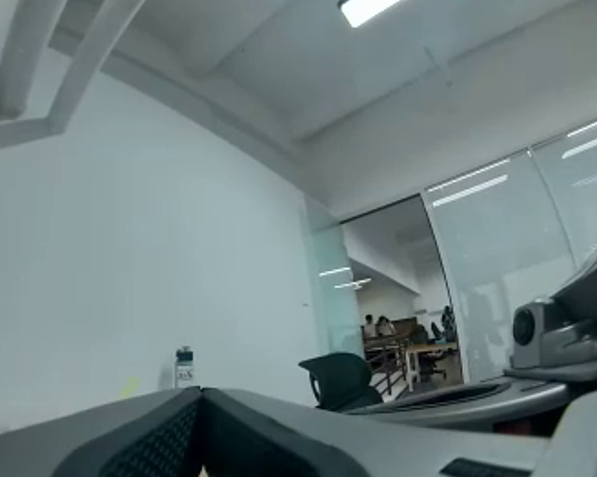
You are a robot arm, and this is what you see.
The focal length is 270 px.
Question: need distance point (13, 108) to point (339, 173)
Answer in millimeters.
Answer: 3045 millimeters

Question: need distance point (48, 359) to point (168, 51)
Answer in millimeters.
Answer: 2293 millimeters

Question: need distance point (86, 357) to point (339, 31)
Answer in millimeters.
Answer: 2912 millimeters

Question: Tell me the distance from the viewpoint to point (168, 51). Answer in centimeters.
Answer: 179.3 centimeters

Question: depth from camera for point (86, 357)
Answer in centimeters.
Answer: 69.9 centimeters

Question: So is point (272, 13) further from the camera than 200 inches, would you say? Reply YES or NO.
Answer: NO

